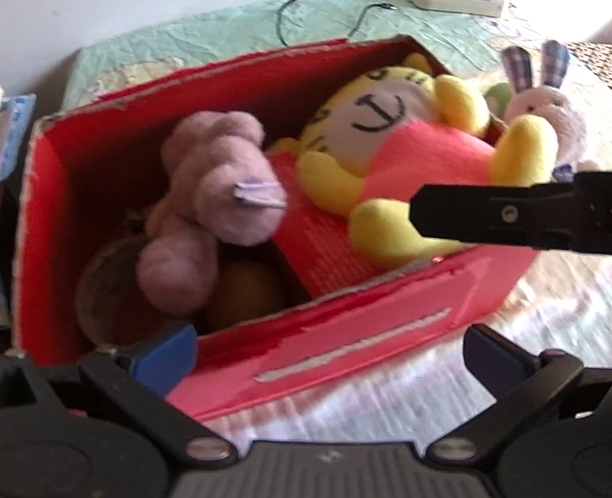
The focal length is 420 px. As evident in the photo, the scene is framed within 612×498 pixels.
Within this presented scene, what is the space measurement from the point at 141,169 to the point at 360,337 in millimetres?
204

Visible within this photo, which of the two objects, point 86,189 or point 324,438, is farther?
point 86,189

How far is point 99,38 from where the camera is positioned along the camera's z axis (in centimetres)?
55.4

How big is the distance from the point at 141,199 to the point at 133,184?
0.015m

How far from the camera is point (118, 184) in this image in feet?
0.982

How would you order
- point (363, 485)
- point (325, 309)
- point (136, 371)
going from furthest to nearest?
point (325, 309)
point (136, 371)
point (363, 485)

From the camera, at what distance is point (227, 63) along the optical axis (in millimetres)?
265

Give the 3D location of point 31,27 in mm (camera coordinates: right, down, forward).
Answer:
(-442, -337, 484)

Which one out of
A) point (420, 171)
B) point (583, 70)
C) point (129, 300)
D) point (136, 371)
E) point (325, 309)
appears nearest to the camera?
point (136, 371)

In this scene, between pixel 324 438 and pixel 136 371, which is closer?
pixel 136 371

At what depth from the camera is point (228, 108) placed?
28.7 centimetres

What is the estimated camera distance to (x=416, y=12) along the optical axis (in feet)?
1.889

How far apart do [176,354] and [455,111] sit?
0.203m

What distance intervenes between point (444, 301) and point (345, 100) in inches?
5.64

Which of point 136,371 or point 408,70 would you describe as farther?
point 408,70

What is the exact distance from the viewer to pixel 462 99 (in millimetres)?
225

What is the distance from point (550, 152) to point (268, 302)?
0.171 m

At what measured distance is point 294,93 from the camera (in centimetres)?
29.7

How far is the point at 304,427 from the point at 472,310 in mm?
136

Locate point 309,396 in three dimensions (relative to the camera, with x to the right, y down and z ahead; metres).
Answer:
(0.001, 0.097, 0.265)

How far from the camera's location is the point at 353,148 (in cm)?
24.3

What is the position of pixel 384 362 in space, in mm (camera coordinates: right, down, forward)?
(53, 78, 276)

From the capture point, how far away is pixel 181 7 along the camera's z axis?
1.857 ft
